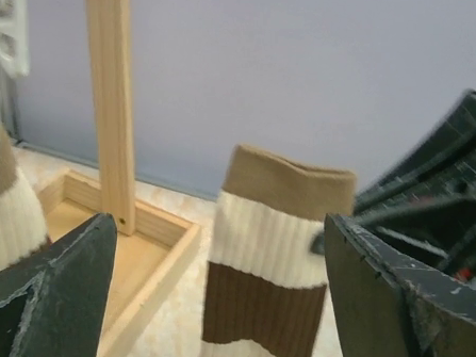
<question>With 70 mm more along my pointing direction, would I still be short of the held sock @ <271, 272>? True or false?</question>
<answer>False</answer>
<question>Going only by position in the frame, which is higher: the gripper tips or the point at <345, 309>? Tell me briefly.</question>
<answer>In the frame, the gripper tips appear higher than the point at <345, 309>.</answer>
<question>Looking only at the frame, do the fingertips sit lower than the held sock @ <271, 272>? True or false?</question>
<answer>False.</answer>
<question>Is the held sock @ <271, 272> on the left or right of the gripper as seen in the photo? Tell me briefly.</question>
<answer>To center on the held sock @ <271, 272>, the arm must translate right.</answer>
